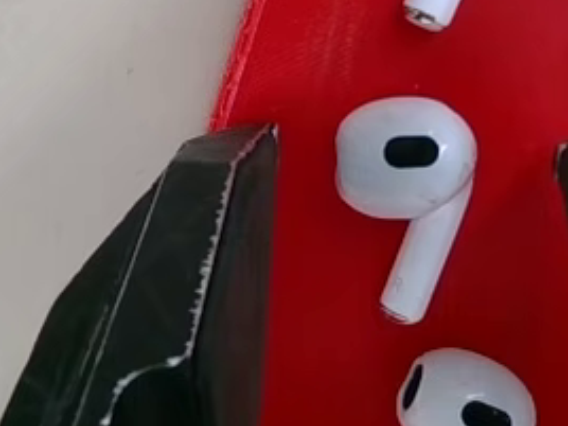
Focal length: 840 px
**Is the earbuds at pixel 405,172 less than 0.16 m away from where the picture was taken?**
Yep.

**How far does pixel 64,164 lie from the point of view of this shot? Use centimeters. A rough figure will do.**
About 11 cm.

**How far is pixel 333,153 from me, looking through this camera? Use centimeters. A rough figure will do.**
About 11 cm.

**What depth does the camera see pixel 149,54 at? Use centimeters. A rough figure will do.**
About 11 cm.

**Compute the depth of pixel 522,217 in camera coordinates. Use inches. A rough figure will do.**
About 5 in.

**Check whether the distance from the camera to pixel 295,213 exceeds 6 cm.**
Yep.

